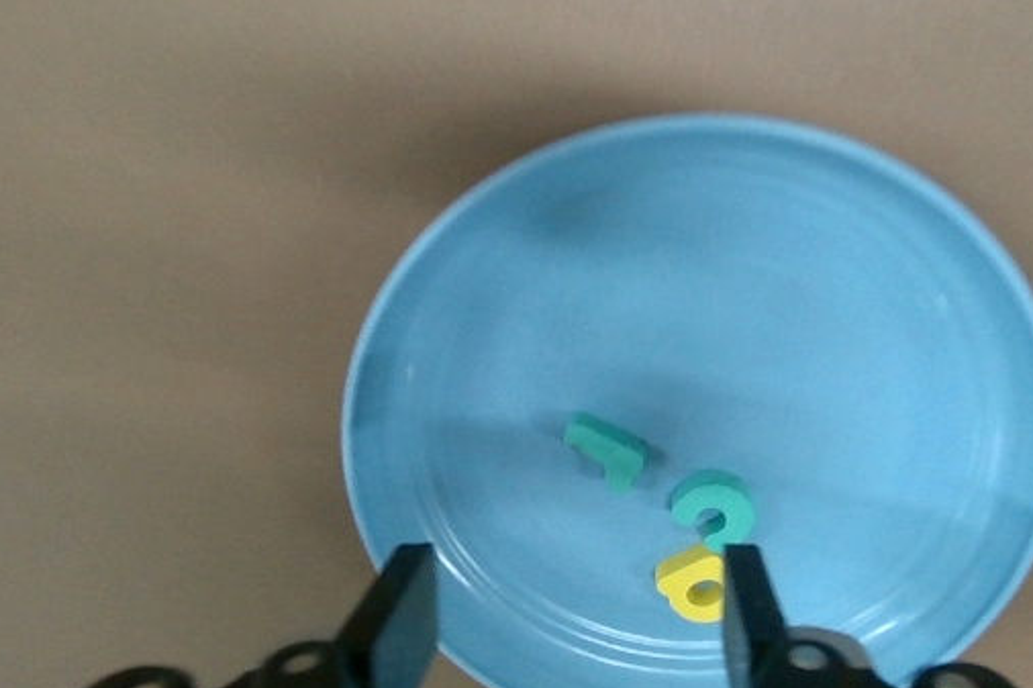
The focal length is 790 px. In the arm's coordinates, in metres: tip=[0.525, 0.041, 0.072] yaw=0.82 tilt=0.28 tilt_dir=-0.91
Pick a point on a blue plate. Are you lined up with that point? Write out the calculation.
Blue plate: at (866, 315)
Where the gripper would land: (602, 401)
Error right in the picture: about 0.075 m
Error up in the picture: about 0.027 m
Picture right, in the arm's axes = (cos(yaw), sin(yaw)) = (cos(0.82), sin(0.82)) = (0.682, 0.731)
Picture up, in the arm's axes = (-sin(yaw), cos(yaw)) = (-0.731, 0.682)
Move = error right * picture right + error up * picture up = 0.075 * (0.682, 0.731) + 0.027 * (-0.731, 0.682) = (0.031, 0.073) m
Target = tip + move = (0.525, 0.041) + (0.031, 0.073) = (0.556, 0.114) m
Length of the move = sqrt(0.031^2 + 0.073^2) = 0.079 m
Lined up (within 0.02 m)? 0.079 >= 0.02, so no
